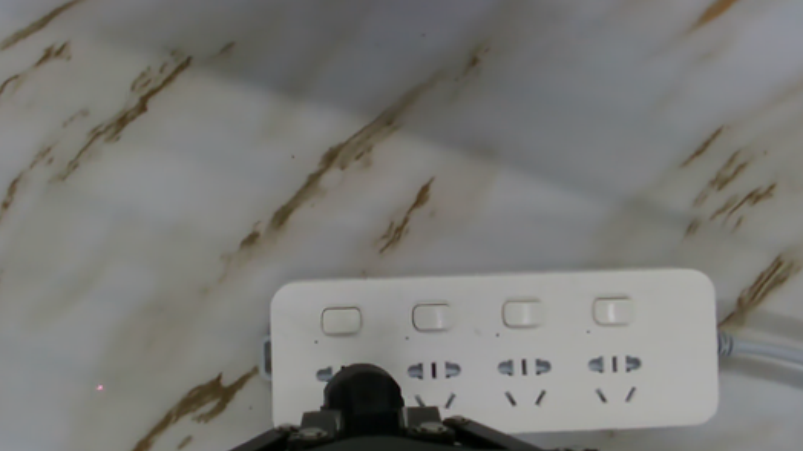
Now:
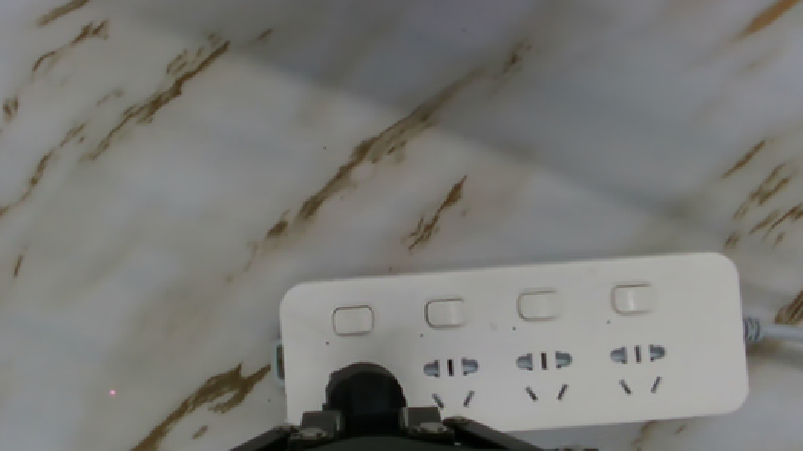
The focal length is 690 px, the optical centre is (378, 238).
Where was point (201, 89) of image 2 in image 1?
[166, 105]
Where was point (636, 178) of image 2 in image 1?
[598, 171]
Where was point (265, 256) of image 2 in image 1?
[240, 267]
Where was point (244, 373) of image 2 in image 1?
[224, 382]
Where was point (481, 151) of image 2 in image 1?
[447, 152]
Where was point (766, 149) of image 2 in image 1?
[723, 136]
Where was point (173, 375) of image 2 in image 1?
[156, 388]
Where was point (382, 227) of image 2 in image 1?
[353, 232]
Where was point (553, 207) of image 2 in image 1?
[519, 204]
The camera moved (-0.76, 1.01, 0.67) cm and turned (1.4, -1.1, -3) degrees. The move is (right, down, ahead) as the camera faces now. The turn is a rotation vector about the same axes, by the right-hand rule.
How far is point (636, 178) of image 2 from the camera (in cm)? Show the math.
Match in image 1: (598, 171)
Lens distortion: small
Corrected for the turn = (598, 171) rotated by (-1.4, 1.1, 3) degrees = (615, 200)
Parallax in y = 200 - 178 = 22 px
Pixels from centre = 200 - 238 = -38 px
Depth = (focal length · move down - pixels from centre · move ahead) / parallax = (690 · 1.01 - (-38) · 0.67) / 22 = (696.9 - (-25.46)) / 22 = 722.36 / 22 = 32.8 cm
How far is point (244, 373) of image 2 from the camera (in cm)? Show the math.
Match in image 1: (224, 382)
Lens distortion: small
Corrected for the turn = (224, 382) rotated by (-1.4, 1.1, 3) degrees = (229, 391)
Parallax in y = 391 - 373 = 18 px
Pixels from centre = 391 - 238 = 153 px
Depth = (focal length · move down - pixels from centre · move ahead) / parallax = (690 · 1.01 - 153 · 0.67) / 18 = (696.9 - 102.51) / 18 = 594.39 / 18 = 33.0 cm
